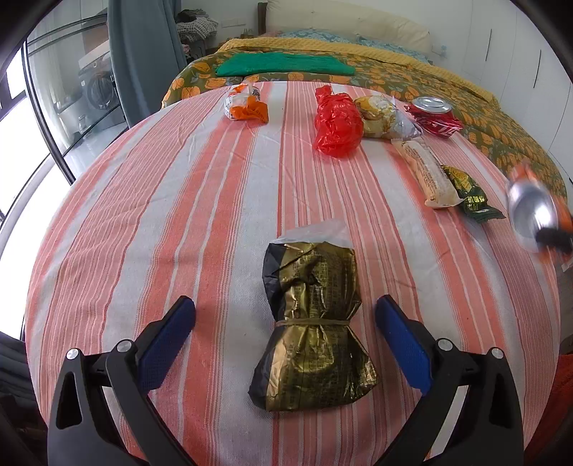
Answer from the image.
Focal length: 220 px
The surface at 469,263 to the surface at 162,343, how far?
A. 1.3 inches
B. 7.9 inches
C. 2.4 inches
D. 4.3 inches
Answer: B
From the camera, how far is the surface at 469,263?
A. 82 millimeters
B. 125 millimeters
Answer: B
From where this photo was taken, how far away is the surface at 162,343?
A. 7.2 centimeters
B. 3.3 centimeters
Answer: A
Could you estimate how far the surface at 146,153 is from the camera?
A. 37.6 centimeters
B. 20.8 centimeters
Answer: B
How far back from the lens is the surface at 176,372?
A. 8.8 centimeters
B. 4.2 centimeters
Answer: A
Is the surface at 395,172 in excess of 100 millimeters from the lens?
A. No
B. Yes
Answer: B
